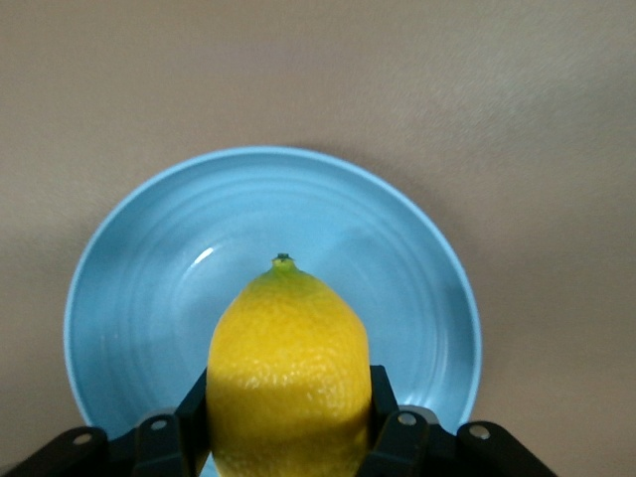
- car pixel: no car in view
- blue plate pixel: column 139, row 287
